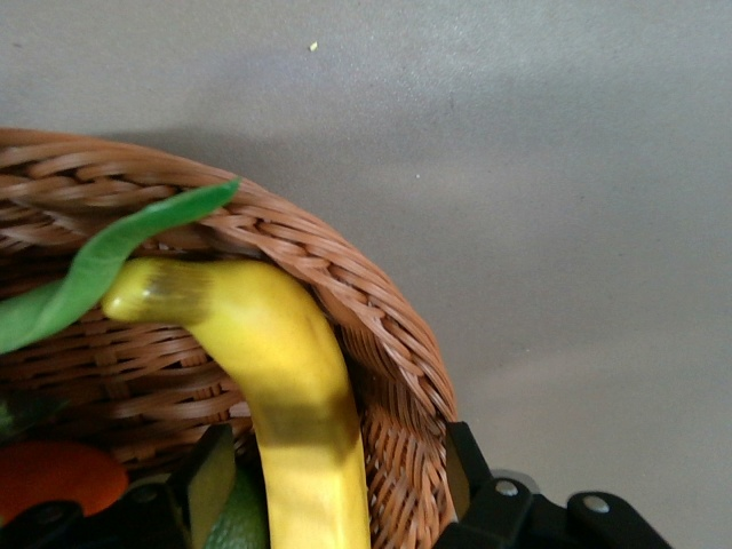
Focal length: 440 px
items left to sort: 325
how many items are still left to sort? 325 items
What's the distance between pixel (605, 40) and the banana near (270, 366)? They're about 19.7 cm apart.
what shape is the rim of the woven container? the part of the rim in view is curved and rounded.
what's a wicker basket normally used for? holding or carrying things
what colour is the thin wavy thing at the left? bright green
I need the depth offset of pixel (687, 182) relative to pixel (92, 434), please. 4.2 cm, approximately.
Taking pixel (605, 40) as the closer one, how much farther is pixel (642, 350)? Pixel (642, 350) is farther by 7.0 cm.
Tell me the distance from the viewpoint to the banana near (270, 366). Estimated at 14.0 cm.
